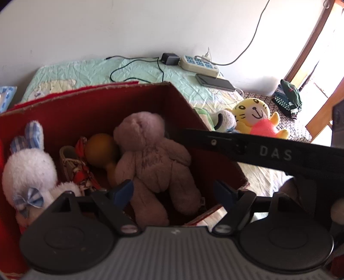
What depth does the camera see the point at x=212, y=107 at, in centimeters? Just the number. 47
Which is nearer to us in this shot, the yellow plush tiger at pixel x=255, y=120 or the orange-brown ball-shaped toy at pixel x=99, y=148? orange-brown ball-shaped toy
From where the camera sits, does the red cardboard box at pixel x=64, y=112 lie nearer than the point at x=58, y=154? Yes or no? Yes.
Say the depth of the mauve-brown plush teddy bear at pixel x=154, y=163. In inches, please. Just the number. 7
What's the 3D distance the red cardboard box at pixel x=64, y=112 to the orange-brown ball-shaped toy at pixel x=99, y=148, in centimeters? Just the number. 8
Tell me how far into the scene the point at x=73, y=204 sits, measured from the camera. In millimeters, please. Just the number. 72
